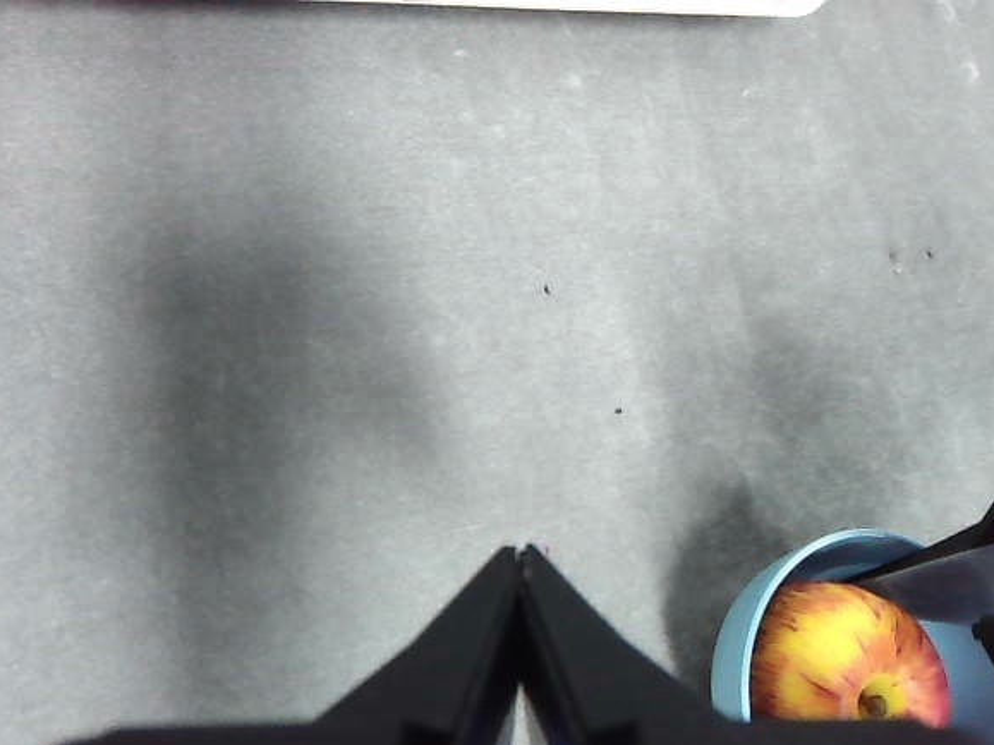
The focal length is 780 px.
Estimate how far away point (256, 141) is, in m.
0.317
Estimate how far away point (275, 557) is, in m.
0.281
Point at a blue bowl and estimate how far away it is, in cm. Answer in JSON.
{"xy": [982, 708], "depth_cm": 29.5}
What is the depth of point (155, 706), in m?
0.259
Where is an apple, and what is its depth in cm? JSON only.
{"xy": [838, 653], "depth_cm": 26.8}
